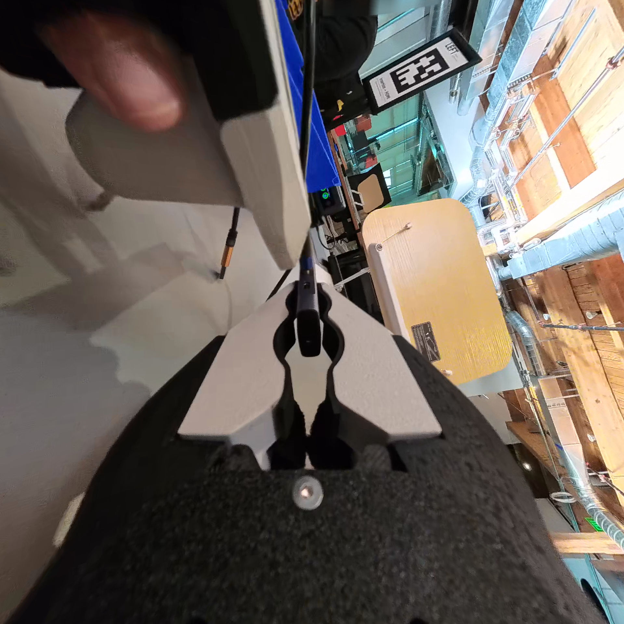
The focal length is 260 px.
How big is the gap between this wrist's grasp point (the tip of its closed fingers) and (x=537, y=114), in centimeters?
509.7

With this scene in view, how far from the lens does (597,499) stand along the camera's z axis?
4121 mm

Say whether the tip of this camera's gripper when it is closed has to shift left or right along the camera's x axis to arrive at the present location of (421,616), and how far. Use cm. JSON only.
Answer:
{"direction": "right", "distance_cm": 1.6}

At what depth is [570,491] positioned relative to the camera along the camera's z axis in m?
4.752

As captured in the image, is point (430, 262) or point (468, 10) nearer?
point (430, 262)

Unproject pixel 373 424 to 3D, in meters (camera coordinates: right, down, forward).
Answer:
(0.015, 0.028, 0.065)

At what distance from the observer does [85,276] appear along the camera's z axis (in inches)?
5.04

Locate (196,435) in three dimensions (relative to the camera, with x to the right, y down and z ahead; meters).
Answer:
(-0.028, 0.030, 0.064)

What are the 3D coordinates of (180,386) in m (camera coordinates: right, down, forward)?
(-0.038, 0.022, 0.076)

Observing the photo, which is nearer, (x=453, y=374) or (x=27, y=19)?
(x=27, y=19)

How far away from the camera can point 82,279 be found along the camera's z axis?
12.6 cm

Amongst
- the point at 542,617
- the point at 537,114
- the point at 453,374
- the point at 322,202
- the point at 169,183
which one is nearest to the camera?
the point at 542,617

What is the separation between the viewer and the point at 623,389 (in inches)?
149.51

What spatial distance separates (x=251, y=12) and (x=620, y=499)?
267.01 inches

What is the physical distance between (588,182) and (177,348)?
4.012 meters

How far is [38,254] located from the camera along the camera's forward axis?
0.370 ft

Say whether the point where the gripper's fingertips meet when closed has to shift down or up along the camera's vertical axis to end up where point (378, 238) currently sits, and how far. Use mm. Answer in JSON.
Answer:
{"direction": "up", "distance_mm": 118}

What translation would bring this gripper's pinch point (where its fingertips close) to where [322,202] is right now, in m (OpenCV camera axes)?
(0.024, -0.236, 0.451)

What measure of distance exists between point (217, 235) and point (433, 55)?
1.073m

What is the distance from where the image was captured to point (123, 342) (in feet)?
0.446

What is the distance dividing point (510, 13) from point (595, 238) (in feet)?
11.326

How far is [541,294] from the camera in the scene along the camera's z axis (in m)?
4.505

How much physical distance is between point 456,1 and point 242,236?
7.087 metres

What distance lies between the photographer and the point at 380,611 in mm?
37

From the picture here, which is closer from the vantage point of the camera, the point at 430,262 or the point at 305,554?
the point at 305,554

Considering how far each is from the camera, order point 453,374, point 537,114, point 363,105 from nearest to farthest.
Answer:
point 453,374, point 363,105, point 537,114

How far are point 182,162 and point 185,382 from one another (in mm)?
62
